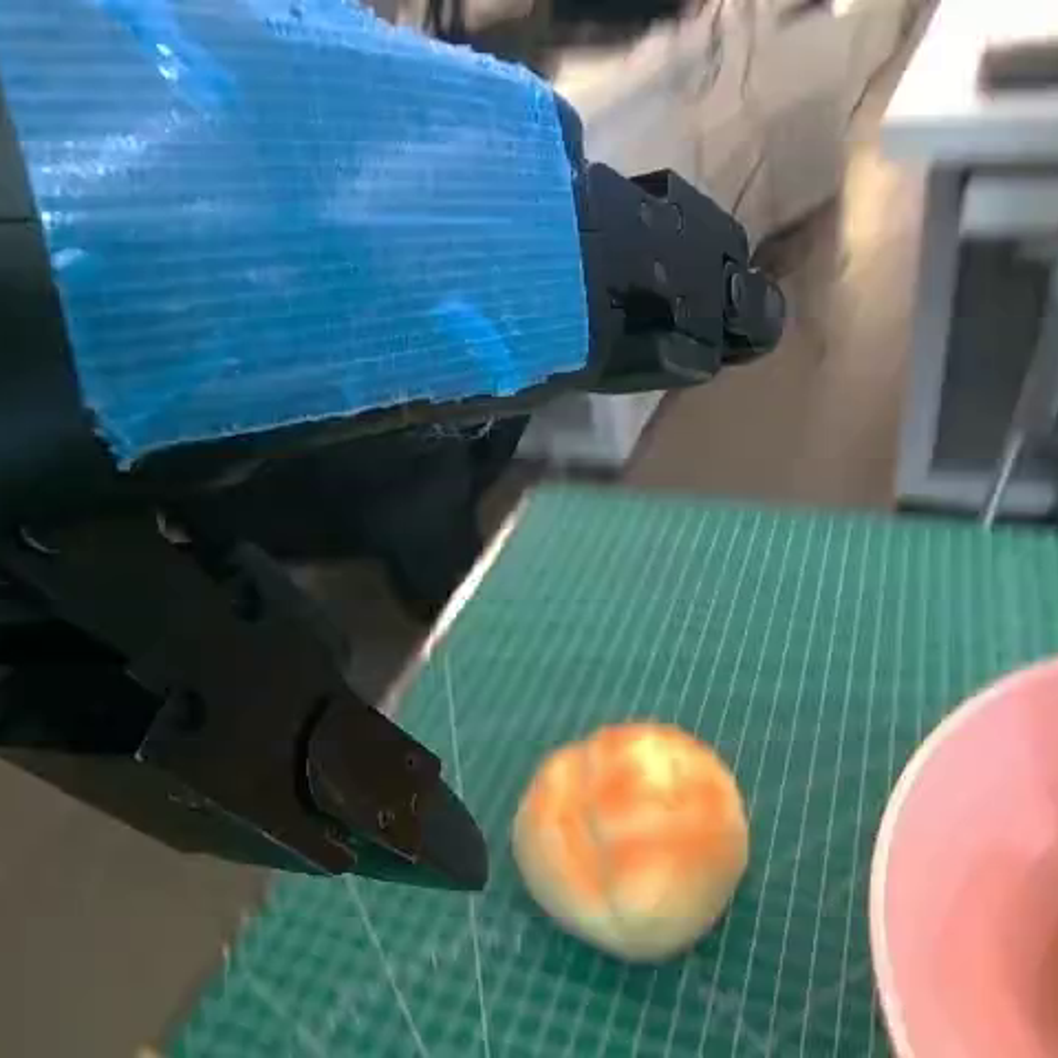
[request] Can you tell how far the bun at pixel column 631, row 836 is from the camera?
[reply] about 270 mm
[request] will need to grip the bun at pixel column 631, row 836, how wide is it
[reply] about 75 mm
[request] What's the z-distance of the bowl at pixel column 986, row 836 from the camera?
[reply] about 241 mm
